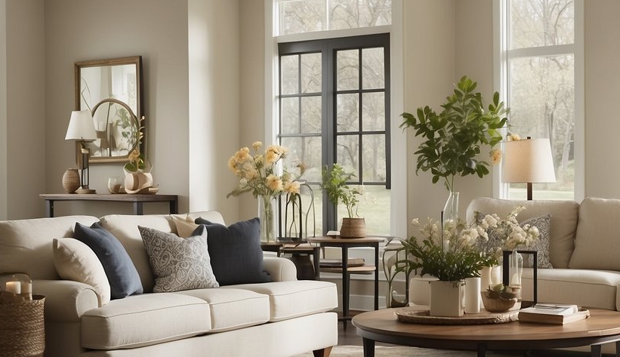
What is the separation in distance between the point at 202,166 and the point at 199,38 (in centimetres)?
106

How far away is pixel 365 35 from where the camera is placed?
7805 millimetres

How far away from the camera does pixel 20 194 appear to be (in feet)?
27.9

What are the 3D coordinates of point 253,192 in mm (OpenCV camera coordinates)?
(-408, 104, 6905)

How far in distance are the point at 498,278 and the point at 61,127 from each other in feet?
17.0

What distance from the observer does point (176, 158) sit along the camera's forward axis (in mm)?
7913

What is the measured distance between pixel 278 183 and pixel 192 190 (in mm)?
1259

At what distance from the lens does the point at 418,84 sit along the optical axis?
24.7 feet

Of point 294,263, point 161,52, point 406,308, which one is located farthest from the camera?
point 161,52

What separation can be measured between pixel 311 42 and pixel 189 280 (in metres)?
3.48

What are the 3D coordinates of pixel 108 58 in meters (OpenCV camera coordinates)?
(-1.75, -1.04, 8.37)

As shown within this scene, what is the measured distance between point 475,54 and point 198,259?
338cm

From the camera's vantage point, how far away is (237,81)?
8428mm

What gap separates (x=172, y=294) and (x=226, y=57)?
3.83 metres

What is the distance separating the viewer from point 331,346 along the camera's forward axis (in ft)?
18.7

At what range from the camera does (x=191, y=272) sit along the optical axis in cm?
517

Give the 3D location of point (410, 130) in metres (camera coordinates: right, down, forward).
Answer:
(0.79, -0.37, 7.51)

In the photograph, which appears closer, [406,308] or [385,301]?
[406,308]

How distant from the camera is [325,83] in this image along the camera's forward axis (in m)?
8.04

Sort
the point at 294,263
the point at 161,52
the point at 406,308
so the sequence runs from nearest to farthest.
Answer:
the point at 406,308 → the point at 294,263 → the point at 161,52

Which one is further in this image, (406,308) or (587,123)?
(587,123)

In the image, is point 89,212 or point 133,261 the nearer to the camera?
point 133,261

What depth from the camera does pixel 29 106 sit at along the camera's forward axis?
8611 millimetres
